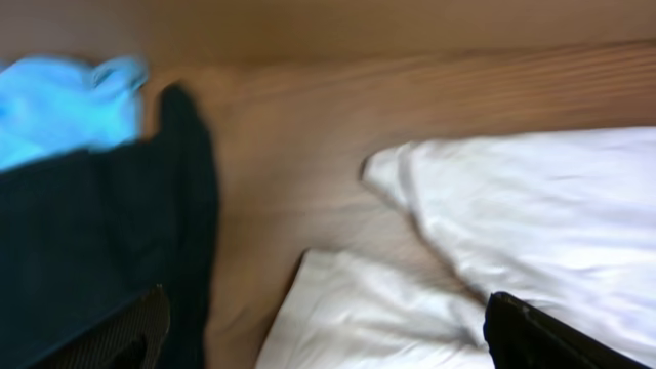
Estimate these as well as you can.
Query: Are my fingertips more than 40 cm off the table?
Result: Nope
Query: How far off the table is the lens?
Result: 34.4 cm
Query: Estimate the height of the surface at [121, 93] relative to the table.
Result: 2.8 cm
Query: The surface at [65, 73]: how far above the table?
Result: 3.7 cm
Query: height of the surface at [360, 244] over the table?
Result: 0.0 cm
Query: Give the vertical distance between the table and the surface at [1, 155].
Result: 3.5 cm
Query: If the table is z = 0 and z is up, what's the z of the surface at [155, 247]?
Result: 2.0 cm
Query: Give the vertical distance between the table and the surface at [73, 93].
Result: 3.7 cm
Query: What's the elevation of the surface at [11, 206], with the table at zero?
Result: 3.3 cm
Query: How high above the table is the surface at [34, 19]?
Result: 9.6 cm
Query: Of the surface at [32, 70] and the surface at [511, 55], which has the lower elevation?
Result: The surface at [511, 55]
